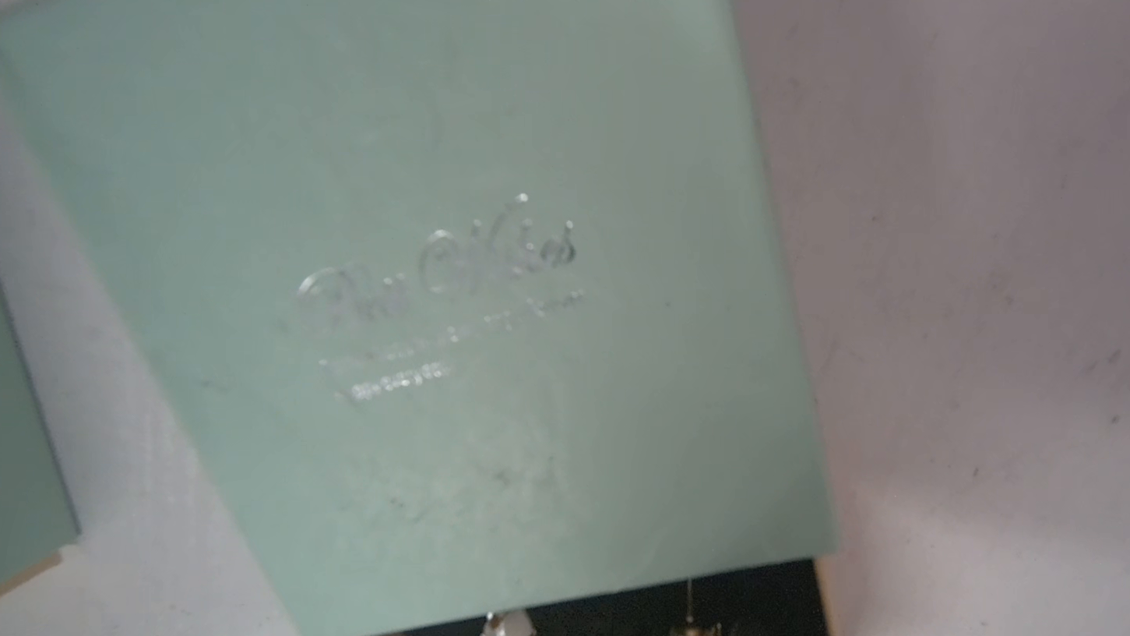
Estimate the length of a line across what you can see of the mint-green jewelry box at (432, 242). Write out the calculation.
True size ≈ 8.9 cm
Opposite edges: (119, 308), (763, 173)
Apparent size = √((763 − 119)² + (308 − 173)²) = 658 px
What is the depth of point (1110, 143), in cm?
9.4
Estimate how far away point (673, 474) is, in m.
0.075
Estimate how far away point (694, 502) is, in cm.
7.6
